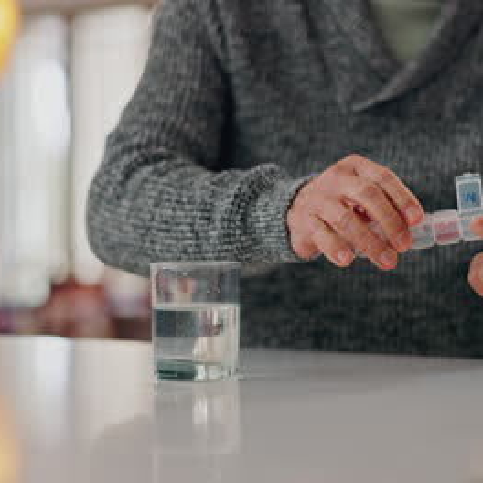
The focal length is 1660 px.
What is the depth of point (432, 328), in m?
1.826
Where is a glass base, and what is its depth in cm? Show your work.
Location: (193, 370)
Endpoints: (156, 368), (235, 372)
Apparent span = √((235 - 156)² + (372 - 368)²) = 79 px
True span ≈ 6.5 cm
Distance = focal length × true span / apparent span = 1660 × 6.5 / 79 = 136.6 cm
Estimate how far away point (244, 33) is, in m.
1.853
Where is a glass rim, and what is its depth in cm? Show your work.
Location: (196, 266)
Endpoints: (150, 266), (240, 264)
Apparent span = √((240 - 150)² + (266 - 264)²) = 90 px
True span ≈ 7.5 cm
Distance = focal length × true span / apparent span = 1660 × 7.5 / 90 = 138.3 cm
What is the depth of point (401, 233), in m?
1.376
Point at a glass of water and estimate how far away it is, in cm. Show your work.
Location: (194, 319)
Endpoints: (194, 379), (196, 262)
Apparent span = √((196 - 194)² + (379 - 262)²) = 117 px
True span ≈ 9.7 cm
Distance = focal length × true span / apparent span = 1660 × 9.7 / 117 = 137.6 cm
